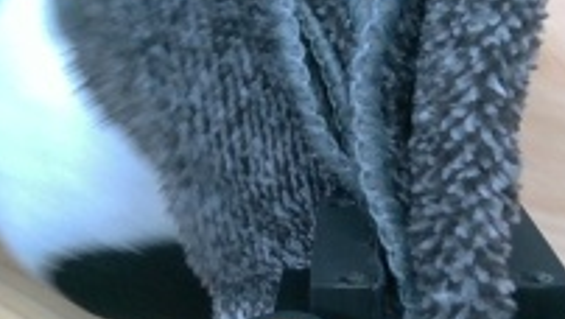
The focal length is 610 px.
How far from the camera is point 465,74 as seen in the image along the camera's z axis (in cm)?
7.7

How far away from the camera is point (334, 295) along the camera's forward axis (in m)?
0.073

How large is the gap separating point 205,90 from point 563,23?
0.217 metres

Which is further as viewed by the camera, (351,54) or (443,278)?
(351,54)

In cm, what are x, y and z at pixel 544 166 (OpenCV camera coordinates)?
(10.1, 0.2, 22.4)

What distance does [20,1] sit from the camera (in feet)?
0.615

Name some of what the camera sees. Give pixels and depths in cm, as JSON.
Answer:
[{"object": "folds", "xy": [404, 118], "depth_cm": 8.6}]

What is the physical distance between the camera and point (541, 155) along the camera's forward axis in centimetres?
22.8

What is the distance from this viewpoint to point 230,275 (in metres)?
0.108

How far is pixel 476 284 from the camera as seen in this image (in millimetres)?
70

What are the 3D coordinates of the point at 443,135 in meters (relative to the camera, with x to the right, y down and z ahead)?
(0.021, -0.003, 0.077)

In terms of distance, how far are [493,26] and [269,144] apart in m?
0.041

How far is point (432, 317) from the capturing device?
7.2cm

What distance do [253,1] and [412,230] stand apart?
4.5 cm

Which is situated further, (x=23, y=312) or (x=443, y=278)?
(x=23, y=312)

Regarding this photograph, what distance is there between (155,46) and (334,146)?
0.120ft

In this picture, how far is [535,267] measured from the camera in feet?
0.239

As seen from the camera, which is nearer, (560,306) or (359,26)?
(560,306)
